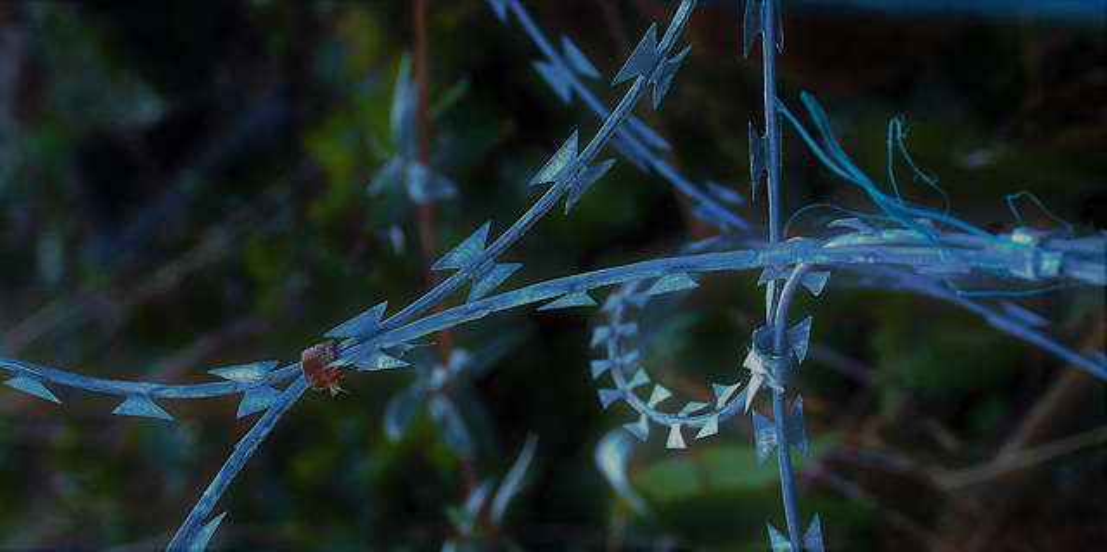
Measured from the camera, the wire wrapped knot seen at (770, 360) is 394 millimeters away.
Measured from the camera, the surface at (369, 336) is 403 millimeters away.
Measured from the camera, the pointed spike seen at (756, 160) is 399 millimeters away.
Measured from the camera, the surface at (755, 35) is 406 millimeters away.
